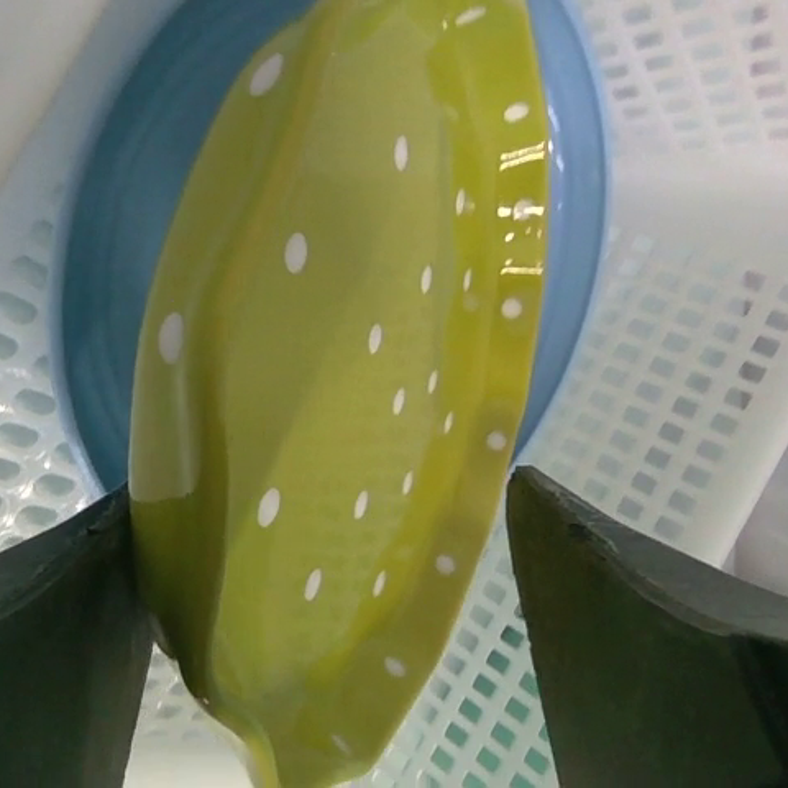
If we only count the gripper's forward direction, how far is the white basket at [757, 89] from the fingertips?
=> 0.13 metres
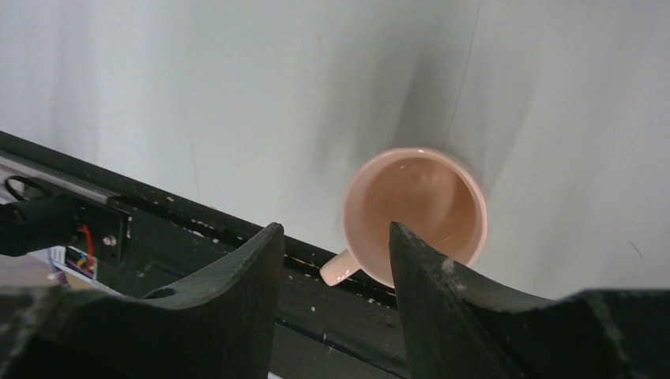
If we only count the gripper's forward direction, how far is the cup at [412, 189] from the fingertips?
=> 0.10 metres
